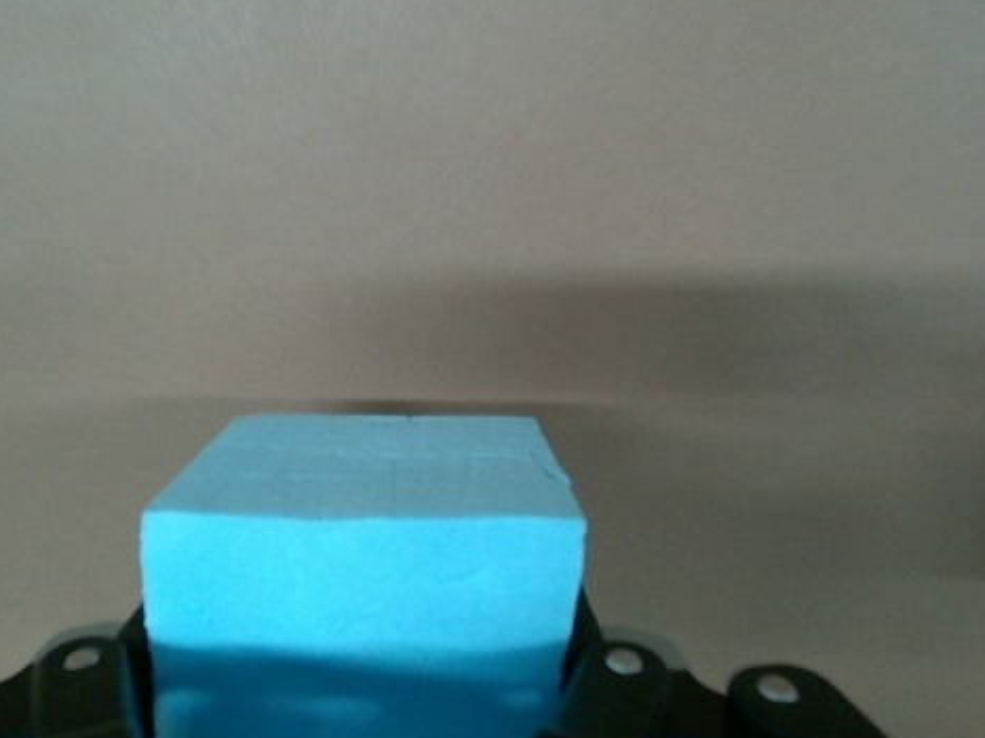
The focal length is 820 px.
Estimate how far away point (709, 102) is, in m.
0.198
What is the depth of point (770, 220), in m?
0.202
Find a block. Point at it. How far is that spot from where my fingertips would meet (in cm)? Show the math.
Where the fingertips would meet: pixel (381, 580), depth ≈ 16.4 cm
Block: pixel (361, 580), depth ≈ 11.3 cm
Forward = object depth - fingertip depth = 11.3 - 16.4 = -5.1 cm
Right of the fingertips ≈ 0.1 cm
Down from the fingertips ≈ -1.8 cm
Straight-line distance = sqrt(forward^2 + right^2 + down^2) = sqrt((-5.1)^2 + 0.1^2 + (-1.8)^2) = 5.4 cm
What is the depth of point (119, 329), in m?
0.220
